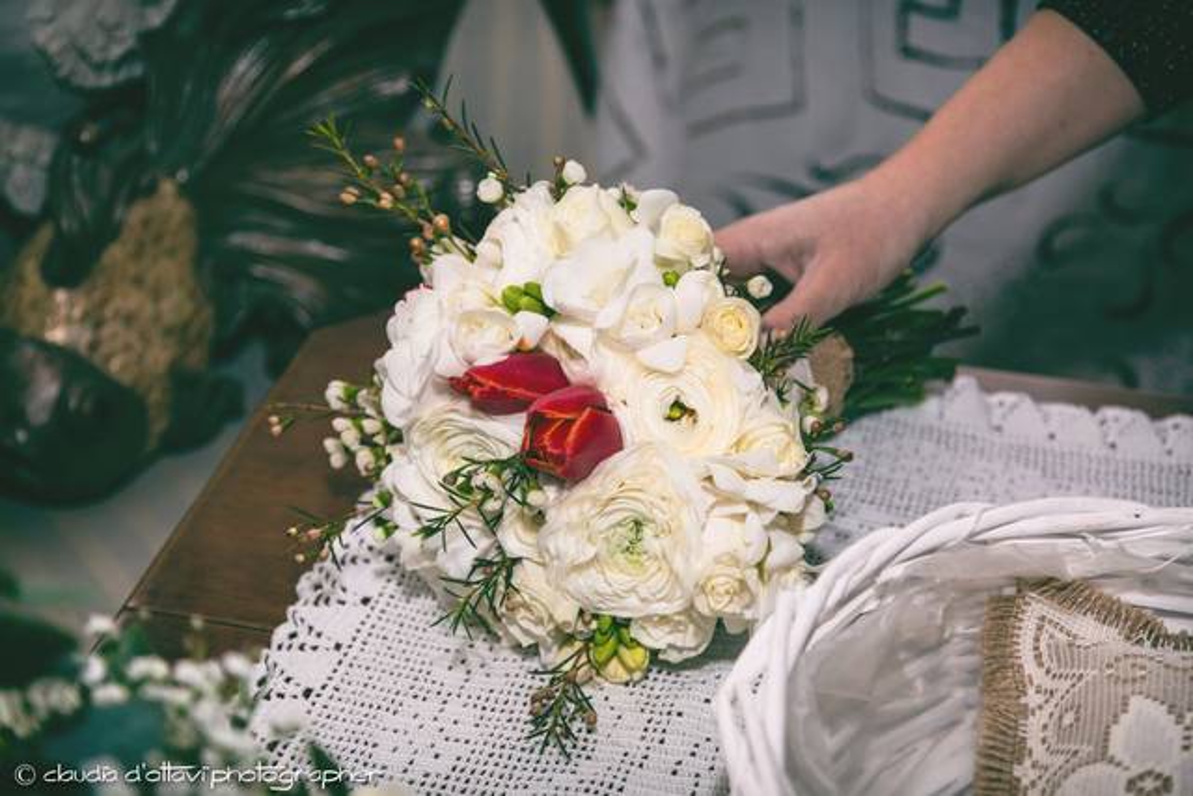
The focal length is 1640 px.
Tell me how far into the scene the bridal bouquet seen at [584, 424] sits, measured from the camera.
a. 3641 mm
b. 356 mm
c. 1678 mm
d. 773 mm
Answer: d
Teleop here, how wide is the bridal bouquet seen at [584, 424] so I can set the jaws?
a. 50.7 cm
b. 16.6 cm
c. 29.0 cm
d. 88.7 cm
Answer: c
